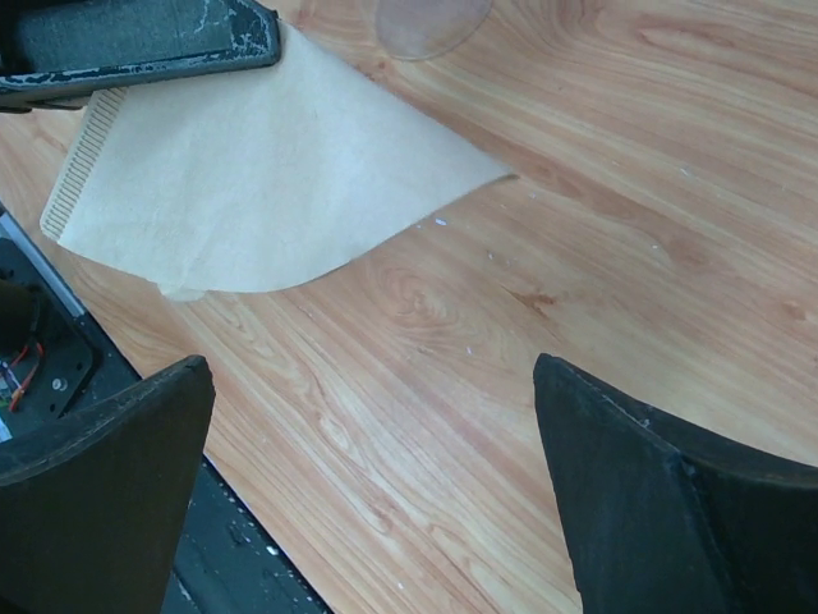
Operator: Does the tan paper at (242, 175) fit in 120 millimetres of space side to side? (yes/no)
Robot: Yes.
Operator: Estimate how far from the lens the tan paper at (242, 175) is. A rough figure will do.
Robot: ~0.16 metres.
